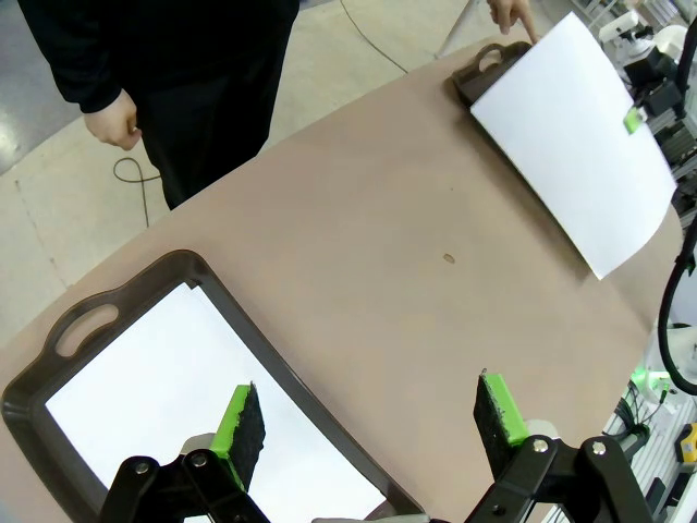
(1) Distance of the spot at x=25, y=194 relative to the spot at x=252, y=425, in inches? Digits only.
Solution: 65
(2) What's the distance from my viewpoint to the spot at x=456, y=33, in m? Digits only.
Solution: 1.15
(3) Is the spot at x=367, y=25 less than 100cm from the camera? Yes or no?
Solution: No.
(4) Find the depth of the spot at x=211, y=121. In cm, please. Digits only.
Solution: 61
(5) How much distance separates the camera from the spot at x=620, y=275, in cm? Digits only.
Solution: 55
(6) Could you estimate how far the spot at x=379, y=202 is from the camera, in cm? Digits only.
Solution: 47
